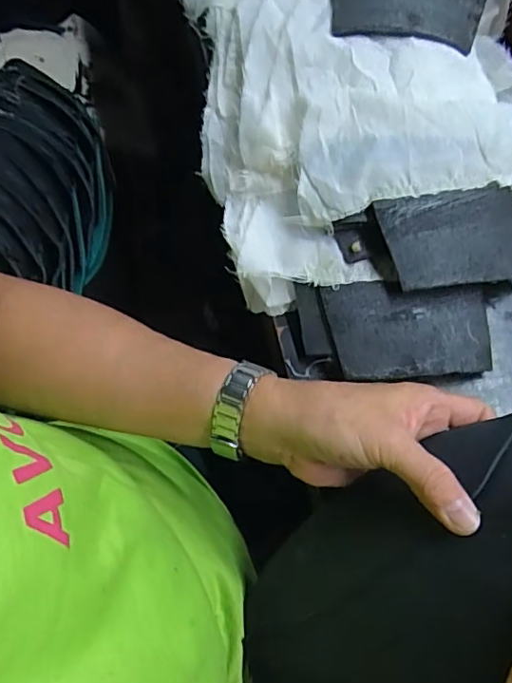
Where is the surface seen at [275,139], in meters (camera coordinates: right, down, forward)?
(0.017, -0.132, 0.390)

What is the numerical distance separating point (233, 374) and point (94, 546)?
0.114 meters

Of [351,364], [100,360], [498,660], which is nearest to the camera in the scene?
[498,660]

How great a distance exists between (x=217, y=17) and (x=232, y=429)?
36.3cm

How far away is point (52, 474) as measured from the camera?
9.81 inches

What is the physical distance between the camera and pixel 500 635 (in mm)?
221

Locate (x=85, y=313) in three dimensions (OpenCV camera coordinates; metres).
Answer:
(-0.102, -0.013, 0.353)

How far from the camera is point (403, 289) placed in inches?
13.73

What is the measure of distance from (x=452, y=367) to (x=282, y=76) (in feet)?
0.806

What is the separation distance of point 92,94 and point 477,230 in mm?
621

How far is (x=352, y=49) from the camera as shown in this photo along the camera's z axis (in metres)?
0.411

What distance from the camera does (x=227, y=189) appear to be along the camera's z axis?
1.353ft

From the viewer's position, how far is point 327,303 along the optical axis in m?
0.364

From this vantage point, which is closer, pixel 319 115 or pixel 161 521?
pixel 161 521

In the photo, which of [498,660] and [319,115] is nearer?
[498,660]

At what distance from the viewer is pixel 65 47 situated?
31.87 inches

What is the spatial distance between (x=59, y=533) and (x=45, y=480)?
0.96 inches

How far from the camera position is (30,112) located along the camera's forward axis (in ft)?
2.082

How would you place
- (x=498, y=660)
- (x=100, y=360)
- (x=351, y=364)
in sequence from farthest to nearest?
1. (x=351, y=364)
2. (x=100, y=360)
3. (x=498, y=660)

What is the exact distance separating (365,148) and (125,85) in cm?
53.8

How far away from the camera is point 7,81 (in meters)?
0.655

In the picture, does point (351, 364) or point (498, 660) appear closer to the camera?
point (498, 660)

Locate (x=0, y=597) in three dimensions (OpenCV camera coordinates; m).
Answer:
(-0.092, 0.095, 0.199)
